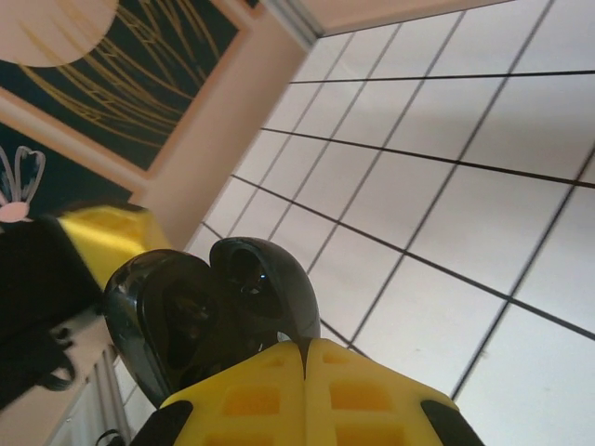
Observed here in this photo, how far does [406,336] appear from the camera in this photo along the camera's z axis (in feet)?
1.00

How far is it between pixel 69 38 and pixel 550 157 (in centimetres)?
63.5

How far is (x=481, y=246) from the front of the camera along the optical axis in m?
0.30

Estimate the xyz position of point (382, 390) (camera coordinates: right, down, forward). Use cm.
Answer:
(1.6, 3.0, 6.8)

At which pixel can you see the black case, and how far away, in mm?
[177,307], 84 mm

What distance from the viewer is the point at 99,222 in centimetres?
15.5

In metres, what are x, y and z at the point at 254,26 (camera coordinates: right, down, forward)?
(-0.079, -0.370, 0.674)

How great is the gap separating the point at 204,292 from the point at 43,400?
79.8 centimetres

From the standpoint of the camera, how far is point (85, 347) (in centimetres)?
68.2

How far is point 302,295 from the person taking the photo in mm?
86

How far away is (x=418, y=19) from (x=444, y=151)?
0.790 ft

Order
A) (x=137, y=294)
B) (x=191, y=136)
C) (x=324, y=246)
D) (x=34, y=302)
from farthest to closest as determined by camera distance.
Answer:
(x=191, y=136) > (x=324, y=246) > (x=34, y=302) > (x=137, y=294)

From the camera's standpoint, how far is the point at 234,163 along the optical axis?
67.8 centimetres

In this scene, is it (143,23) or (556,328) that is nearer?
(556,328)

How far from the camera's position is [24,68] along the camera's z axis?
522mm

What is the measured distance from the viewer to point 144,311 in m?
0.08

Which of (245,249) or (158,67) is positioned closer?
(245,249)

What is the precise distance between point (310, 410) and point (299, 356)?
2.0 centimetres
